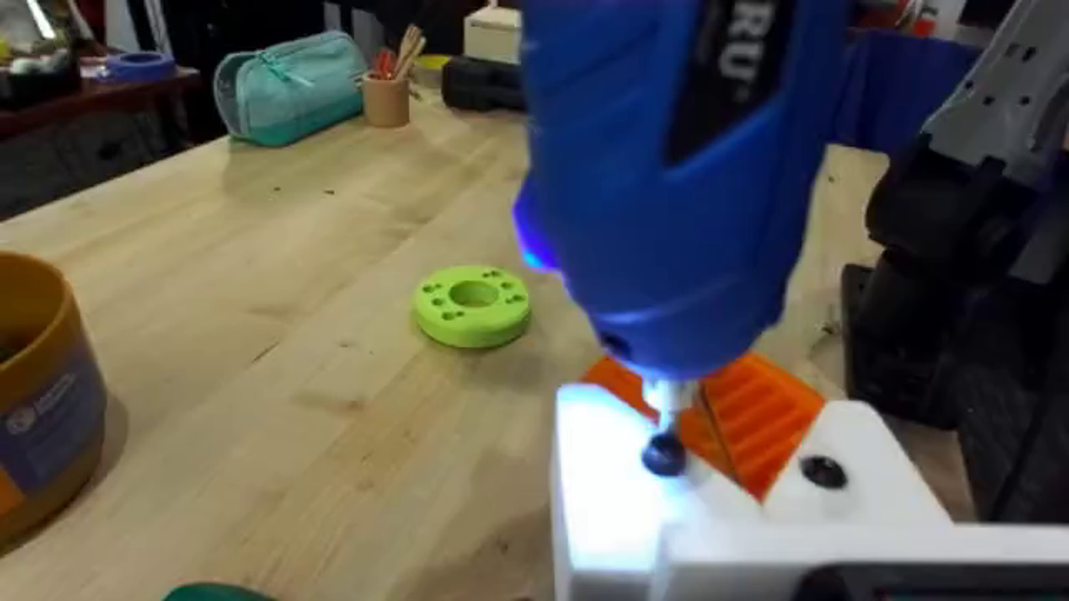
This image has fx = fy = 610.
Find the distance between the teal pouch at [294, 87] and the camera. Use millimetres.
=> 711 mm
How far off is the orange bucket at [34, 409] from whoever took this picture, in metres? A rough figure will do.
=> 0.27 m
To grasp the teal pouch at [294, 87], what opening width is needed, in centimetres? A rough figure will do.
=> 12 cm
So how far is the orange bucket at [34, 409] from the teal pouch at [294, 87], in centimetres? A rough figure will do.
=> 53 cm
